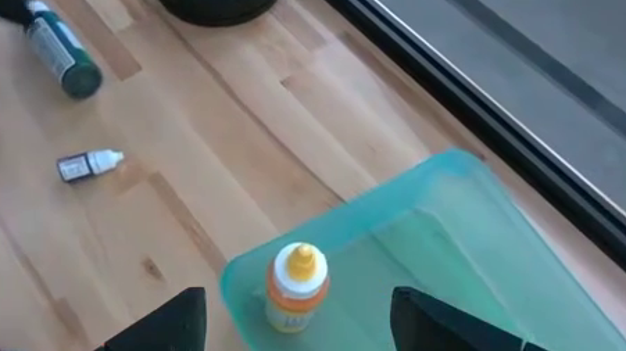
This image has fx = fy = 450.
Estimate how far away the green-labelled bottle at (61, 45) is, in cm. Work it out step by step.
Actual size ~ 3.5 cm
Endpoints: (42, 60), (75, 35)
Size in pixels = sqrt((75 - 42)**2 + (60 - 35)**2) = 41 px
Distance from the camera = focal length * actual size / size in pixels = 450 * 3.5 / 41 = 38.4 cm
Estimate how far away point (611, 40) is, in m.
1.633
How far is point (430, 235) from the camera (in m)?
0.345
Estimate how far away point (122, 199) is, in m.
0.354
